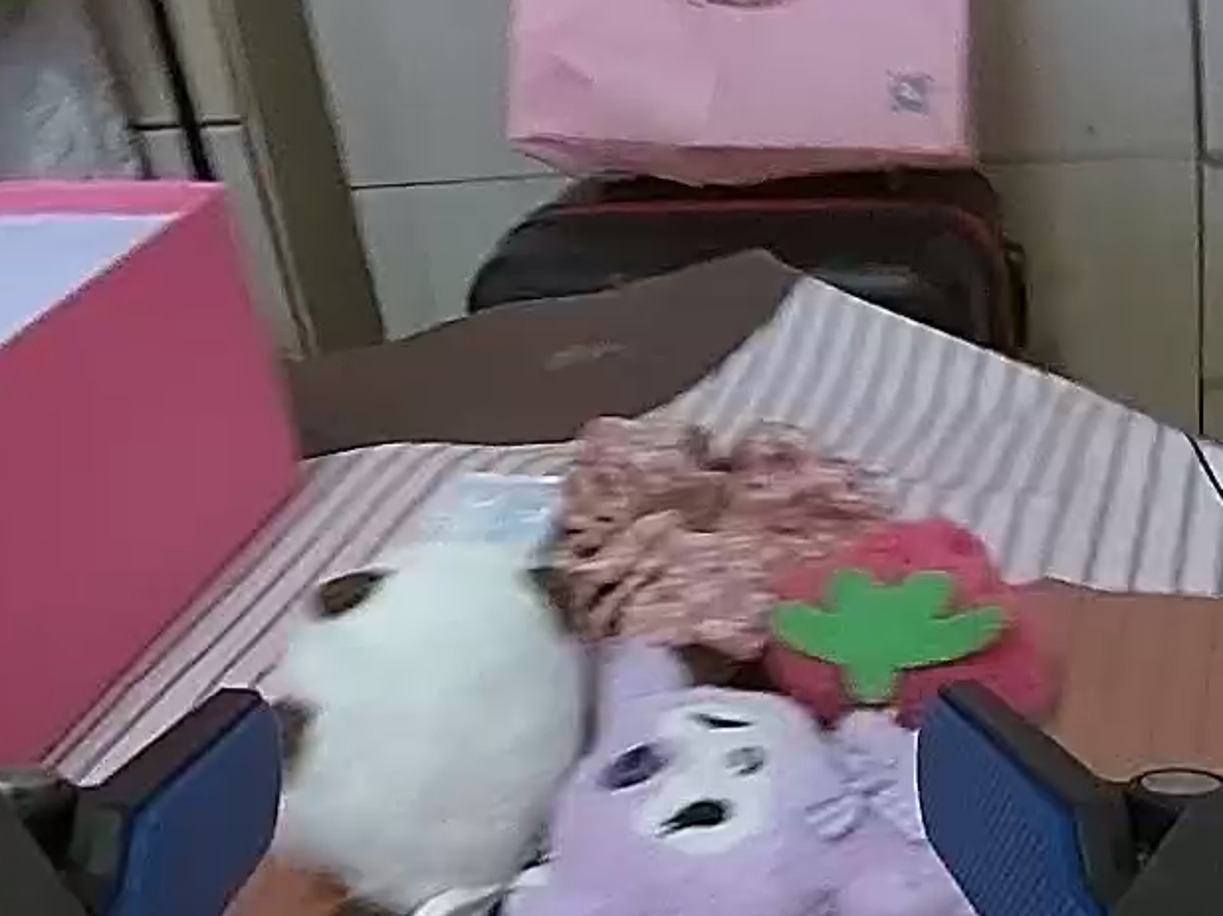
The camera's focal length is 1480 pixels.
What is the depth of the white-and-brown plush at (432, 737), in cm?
31.3
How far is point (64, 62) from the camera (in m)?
1.35
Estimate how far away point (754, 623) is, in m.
0.35
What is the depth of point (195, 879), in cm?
11.0
